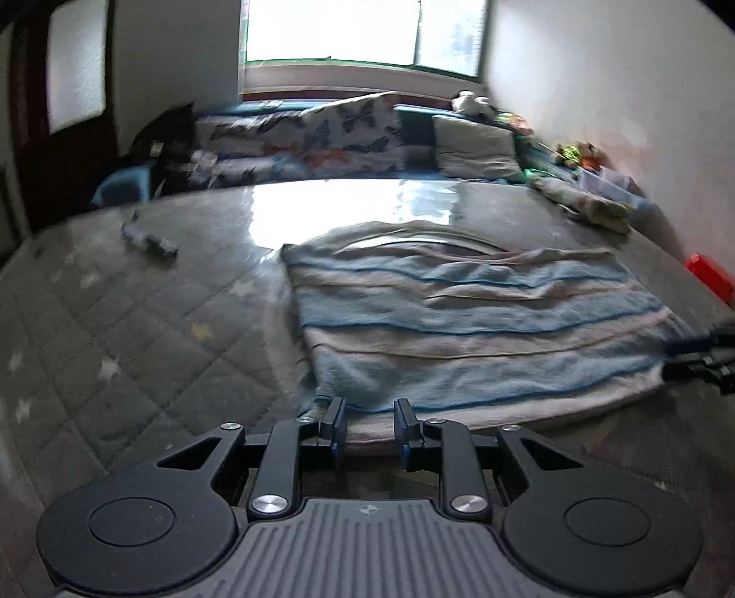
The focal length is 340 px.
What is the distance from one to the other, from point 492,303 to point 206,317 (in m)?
0.23

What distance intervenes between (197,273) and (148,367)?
0.12m

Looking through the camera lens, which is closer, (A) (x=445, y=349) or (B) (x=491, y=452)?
(B) (x=491, y=452)

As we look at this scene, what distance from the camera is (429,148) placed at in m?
1.92

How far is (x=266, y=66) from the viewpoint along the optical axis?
1899mm

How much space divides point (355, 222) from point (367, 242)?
5.7cm

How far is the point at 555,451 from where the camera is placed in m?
0.08

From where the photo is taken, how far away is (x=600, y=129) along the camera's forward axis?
1.56m

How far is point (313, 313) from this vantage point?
0.23 m

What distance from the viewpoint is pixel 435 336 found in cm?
23.3

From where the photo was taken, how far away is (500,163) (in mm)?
1876

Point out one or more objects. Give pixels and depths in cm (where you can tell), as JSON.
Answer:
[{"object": "window", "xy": [362, 32]}, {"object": "red box", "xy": [709, 275]}, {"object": "striped towel", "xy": [459, 322], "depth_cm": 24.7}, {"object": "plain grey pillow", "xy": [477, 147], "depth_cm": 187.7}]

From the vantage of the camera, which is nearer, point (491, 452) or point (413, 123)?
point (491, 452)

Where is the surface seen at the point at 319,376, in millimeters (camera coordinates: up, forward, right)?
(-31, 191, -30)

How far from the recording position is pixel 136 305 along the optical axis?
0.25 m

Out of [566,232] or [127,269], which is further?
[566,232]

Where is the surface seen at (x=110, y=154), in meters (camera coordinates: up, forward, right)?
(1.020, 1.442, -1.598)

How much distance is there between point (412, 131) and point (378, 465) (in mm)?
2089
